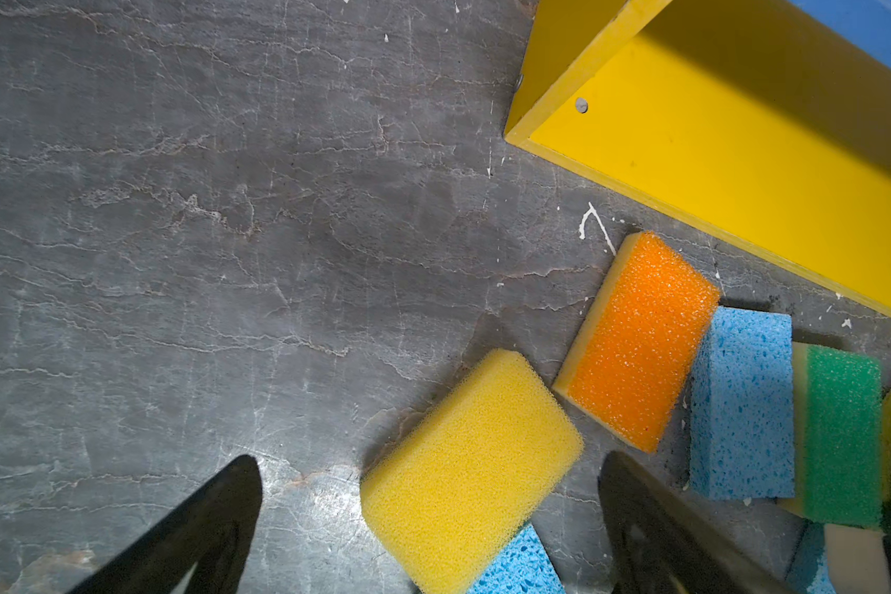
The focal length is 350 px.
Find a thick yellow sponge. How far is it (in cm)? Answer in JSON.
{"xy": [452, 495], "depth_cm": 18.1}
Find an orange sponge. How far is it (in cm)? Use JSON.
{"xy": [627, 366], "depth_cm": 21.9}
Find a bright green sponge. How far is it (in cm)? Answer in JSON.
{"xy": [837, 379], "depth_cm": 25.7}
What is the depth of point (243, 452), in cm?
18.4
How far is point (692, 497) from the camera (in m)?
0.244
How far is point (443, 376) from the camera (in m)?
0.212
